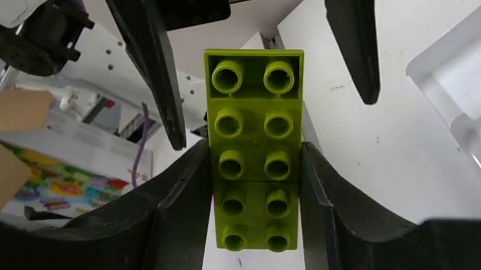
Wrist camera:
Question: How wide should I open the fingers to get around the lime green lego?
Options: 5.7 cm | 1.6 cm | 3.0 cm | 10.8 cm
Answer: 3.0 cm

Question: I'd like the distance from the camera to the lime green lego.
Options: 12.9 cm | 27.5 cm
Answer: 12.9 cm

